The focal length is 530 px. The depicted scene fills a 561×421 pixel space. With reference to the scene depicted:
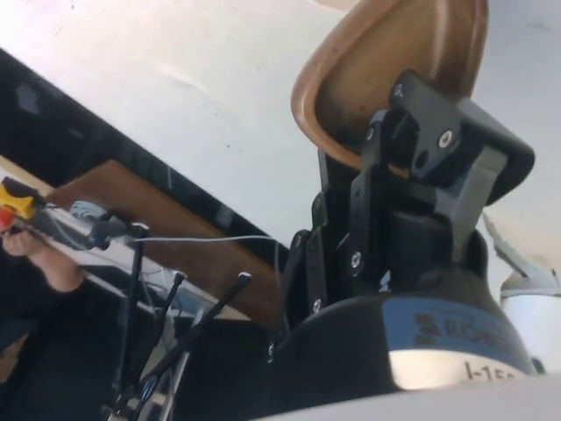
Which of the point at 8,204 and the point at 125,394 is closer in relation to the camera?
the point at 125,394

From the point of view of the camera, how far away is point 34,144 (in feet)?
4.376

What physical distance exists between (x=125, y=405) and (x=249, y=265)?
0.397 meters

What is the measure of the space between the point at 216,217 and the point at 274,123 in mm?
448

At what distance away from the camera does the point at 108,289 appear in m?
1.983

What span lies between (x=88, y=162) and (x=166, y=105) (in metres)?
0.587

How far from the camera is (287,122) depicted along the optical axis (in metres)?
0.600

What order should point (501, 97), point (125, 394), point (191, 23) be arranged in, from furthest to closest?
point (125, 394) > point (191, 23) > point (501, 97)

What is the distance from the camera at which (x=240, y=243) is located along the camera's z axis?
43.42 inches

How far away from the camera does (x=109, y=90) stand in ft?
2.212

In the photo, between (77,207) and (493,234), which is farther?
(77,207)

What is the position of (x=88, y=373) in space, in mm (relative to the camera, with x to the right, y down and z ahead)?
(-1160, 913, 3203)

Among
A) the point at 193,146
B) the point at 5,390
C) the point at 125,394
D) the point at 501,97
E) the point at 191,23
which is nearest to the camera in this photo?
the point at 501,97

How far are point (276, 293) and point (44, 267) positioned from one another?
82.7 cm

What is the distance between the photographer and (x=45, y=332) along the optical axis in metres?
3.340

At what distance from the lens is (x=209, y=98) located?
61.4cm

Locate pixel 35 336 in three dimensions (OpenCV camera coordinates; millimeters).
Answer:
(-1537, 723, 3345)

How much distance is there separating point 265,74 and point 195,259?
2.572 ft

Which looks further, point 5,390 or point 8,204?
point 5,390

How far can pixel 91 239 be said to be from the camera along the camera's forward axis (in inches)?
49.05

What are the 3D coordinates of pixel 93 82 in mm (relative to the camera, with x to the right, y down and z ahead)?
(-236, -171, 671)

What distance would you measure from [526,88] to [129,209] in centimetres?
86.0

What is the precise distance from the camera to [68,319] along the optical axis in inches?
130.62
